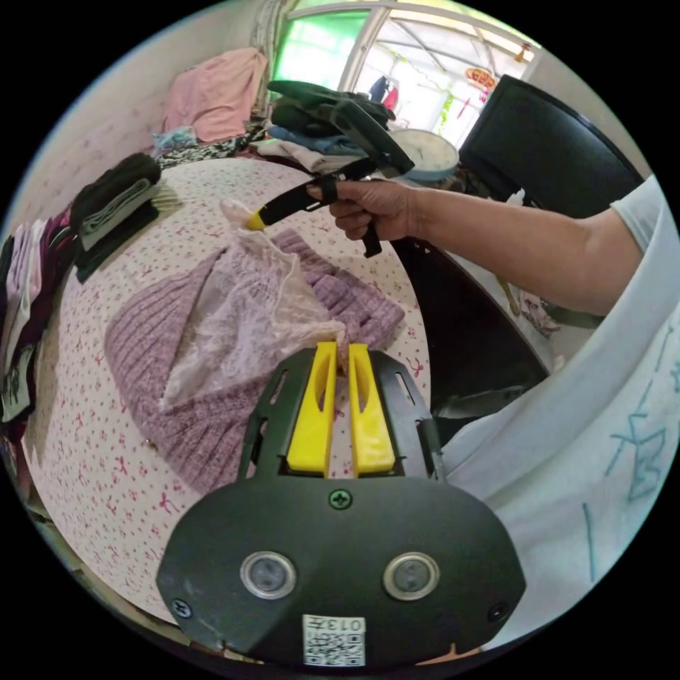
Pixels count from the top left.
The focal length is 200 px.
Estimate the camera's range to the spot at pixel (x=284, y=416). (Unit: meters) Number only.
0.075
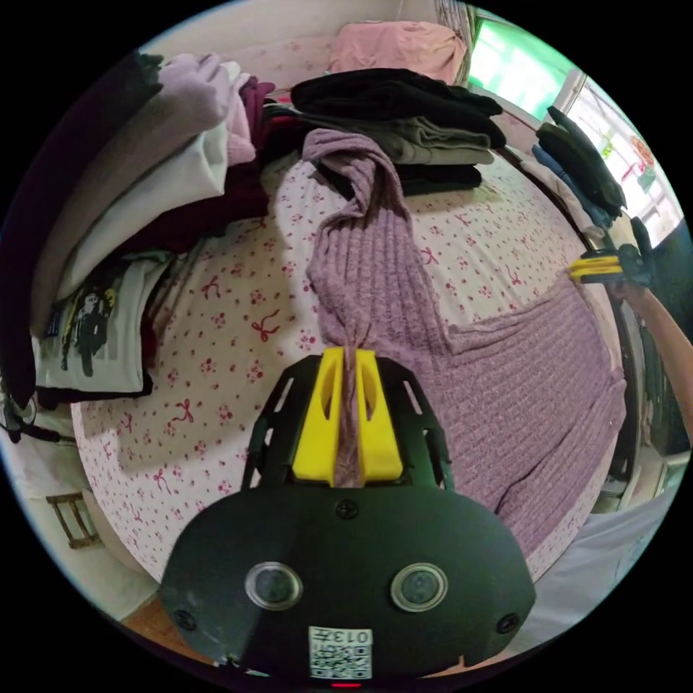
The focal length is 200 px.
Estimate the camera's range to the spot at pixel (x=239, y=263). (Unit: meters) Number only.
0.183
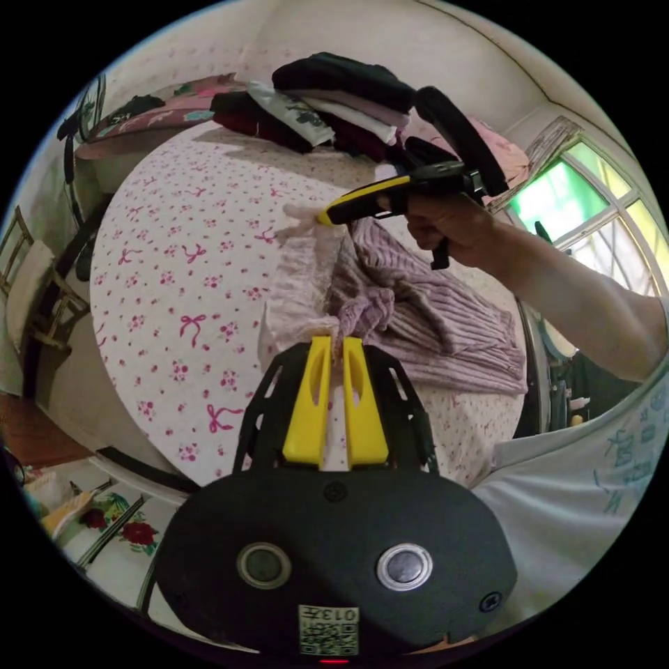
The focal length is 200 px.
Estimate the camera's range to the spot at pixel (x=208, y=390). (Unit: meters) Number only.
0.138
